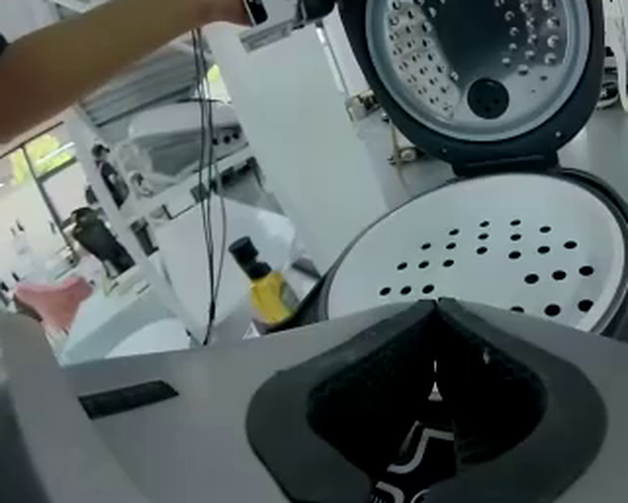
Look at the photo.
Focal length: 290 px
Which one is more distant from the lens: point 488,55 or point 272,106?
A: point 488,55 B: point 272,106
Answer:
B
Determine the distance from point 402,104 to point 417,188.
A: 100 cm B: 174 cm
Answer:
B
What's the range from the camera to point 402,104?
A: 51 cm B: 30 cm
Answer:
B
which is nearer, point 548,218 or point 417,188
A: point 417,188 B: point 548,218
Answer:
B
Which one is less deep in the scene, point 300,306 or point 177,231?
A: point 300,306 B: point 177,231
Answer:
A
